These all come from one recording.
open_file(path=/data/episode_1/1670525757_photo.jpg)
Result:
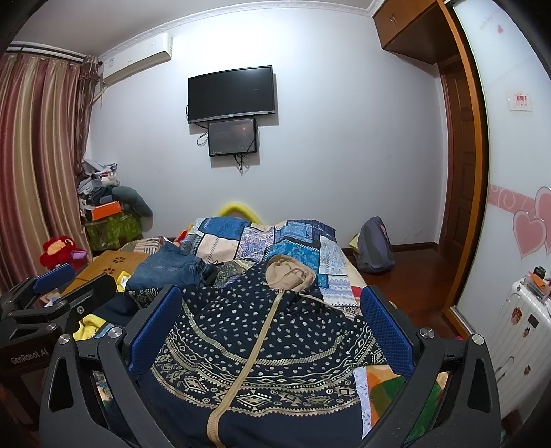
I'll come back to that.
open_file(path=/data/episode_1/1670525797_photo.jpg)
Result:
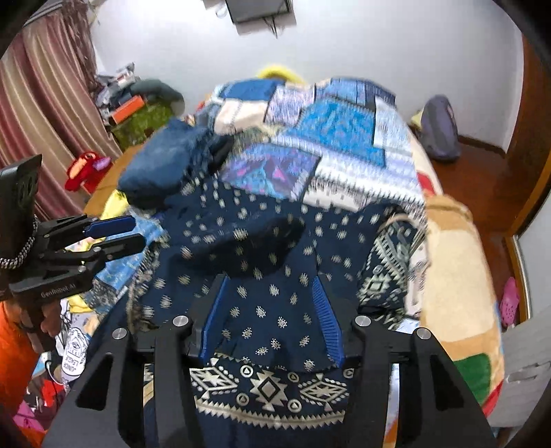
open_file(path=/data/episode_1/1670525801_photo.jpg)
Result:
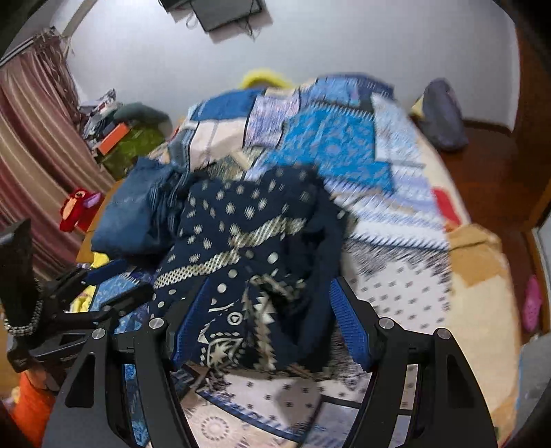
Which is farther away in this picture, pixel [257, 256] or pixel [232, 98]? pixel [232, 98]
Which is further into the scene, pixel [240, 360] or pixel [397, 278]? pixel [397, 278]
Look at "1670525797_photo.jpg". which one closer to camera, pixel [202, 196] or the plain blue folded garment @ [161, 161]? pixel [202, 196]
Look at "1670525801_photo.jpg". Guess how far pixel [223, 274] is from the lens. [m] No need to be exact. 0.2
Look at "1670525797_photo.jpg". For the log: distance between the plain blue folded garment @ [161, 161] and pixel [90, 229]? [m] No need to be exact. 0.3
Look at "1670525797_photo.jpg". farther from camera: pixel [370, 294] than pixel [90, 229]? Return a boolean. True
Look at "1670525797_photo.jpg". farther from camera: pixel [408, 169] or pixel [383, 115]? pixel [383, 115]
